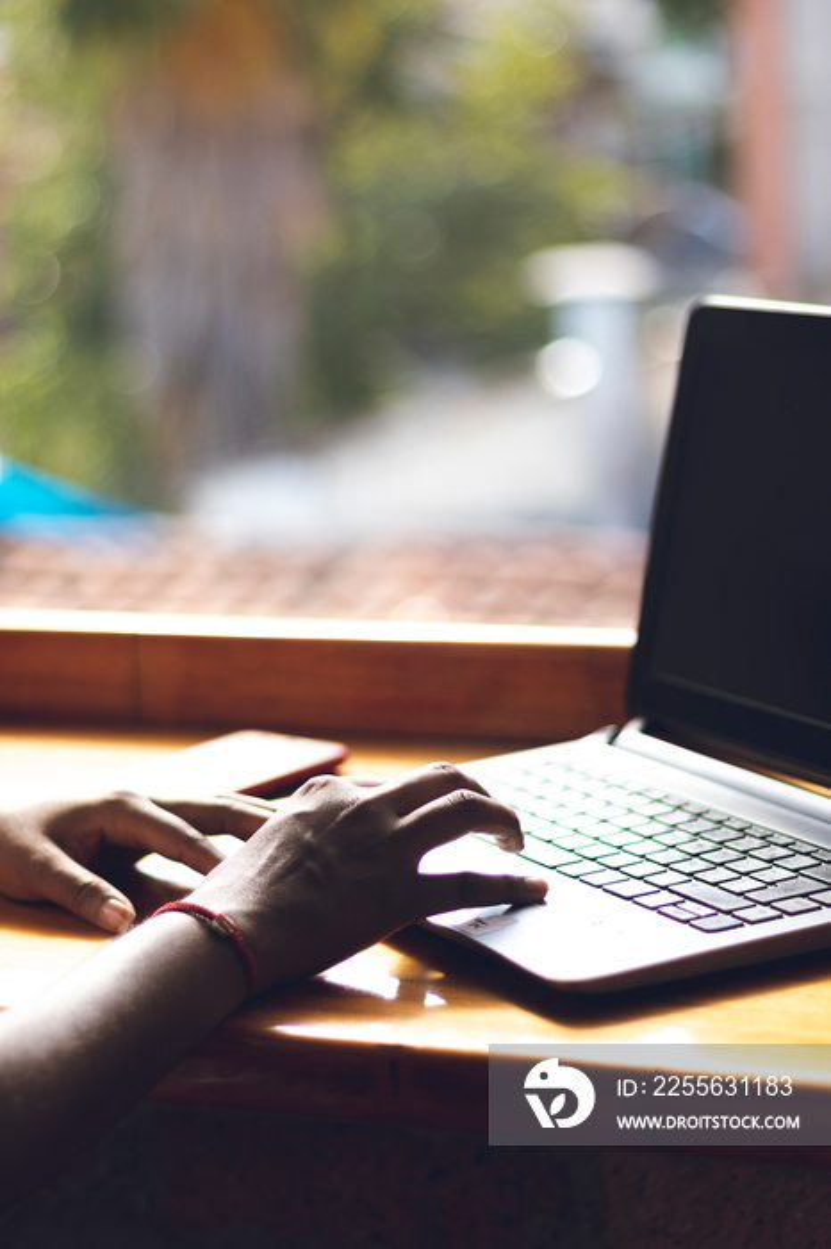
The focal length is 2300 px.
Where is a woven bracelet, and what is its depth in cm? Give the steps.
Location: (220, 930)
Endpoints: (182, 900), (259, 978)
Apparent size = √((259 − 182)² + (978 − 900)²) = 110 px
Physical size ≈ 5.5 cm
Depth = focal length × physical size ÷ apparent size = 2300 × 5.5 ÷ 110 = 115.0 cm
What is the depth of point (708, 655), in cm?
144.7
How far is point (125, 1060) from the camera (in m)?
1.09
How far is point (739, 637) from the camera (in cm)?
142.1
